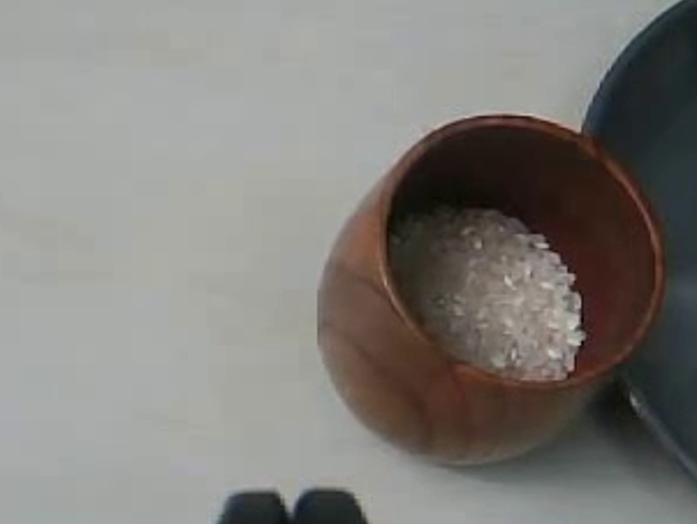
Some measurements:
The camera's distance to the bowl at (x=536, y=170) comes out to 280 millimeters.
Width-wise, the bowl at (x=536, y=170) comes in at 86 millimeters.
